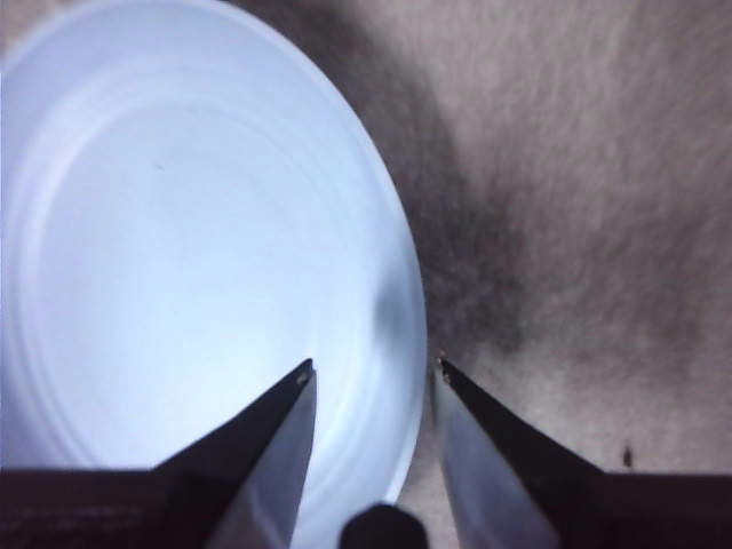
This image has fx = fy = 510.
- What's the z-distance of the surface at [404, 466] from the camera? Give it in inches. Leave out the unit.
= 5.7
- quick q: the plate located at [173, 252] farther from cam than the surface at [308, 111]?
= Yes
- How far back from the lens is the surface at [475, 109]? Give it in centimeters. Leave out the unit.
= 14.3
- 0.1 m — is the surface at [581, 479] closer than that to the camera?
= Yes
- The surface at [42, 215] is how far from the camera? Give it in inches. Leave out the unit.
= 7.7
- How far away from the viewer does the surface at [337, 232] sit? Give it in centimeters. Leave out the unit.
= 15.6
